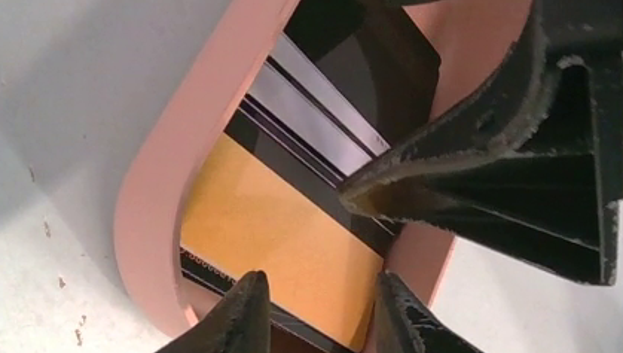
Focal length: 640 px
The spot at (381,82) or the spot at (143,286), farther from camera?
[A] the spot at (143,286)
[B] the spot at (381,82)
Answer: B
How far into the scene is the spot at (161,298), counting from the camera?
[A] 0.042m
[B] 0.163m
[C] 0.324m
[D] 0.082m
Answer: B
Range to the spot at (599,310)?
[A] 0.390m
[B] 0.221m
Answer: A
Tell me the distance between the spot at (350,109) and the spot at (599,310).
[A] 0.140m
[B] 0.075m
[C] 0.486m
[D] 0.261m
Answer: D
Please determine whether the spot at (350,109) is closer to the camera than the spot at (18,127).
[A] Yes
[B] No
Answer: B
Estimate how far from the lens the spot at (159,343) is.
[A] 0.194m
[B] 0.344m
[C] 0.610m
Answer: A
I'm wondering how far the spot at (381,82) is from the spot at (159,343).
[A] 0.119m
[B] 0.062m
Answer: A
